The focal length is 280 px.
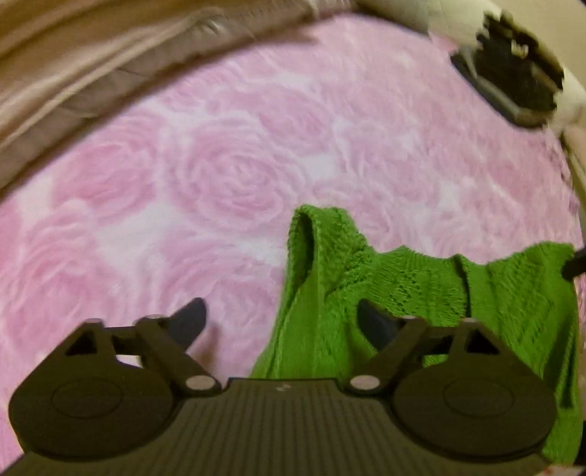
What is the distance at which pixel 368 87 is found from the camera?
38.8 centimetres

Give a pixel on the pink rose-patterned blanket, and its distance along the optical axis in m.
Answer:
(215, 184), 0.244 m

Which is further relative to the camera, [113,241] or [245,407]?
[113,241]

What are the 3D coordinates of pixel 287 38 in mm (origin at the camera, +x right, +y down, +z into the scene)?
(-8, -353, 412)

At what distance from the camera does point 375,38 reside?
0.53 m

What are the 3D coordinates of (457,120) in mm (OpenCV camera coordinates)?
(312, -220, 435)

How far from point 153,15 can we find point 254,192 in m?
0.23

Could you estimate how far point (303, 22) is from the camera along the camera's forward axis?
45.9cm

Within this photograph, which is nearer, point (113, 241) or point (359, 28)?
point (113, 241)

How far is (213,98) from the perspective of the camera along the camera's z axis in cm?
29.5

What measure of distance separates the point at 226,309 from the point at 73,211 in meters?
0.17

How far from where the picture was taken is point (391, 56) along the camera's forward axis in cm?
48.9

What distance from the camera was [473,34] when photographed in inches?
26.55

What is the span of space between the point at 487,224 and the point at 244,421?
1.275 ft

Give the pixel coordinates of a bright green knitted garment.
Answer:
[403,282]

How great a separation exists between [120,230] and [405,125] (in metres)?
0.38

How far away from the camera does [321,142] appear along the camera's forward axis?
0.30 metres

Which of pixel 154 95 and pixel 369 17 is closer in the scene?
pixel 154 95

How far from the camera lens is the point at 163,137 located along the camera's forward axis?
0.25m
